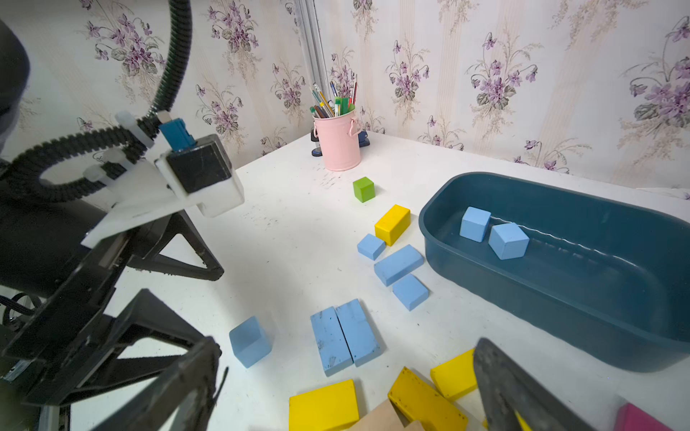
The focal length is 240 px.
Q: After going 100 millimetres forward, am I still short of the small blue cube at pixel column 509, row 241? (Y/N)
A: Y
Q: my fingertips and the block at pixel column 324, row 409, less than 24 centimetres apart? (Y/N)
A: Y
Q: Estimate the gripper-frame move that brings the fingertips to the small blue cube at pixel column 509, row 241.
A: Right: 20.0 centimetres; down: 7.6 centimetres; forward: 19.6 centimetres
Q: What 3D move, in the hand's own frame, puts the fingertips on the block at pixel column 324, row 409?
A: Left: 2.1 centimetres; down: 15.0 centimetres; forward: 5.6 centimetres
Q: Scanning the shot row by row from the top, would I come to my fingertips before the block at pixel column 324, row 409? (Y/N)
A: Y
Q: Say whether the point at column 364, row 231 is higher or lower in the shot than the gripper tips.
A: Higher
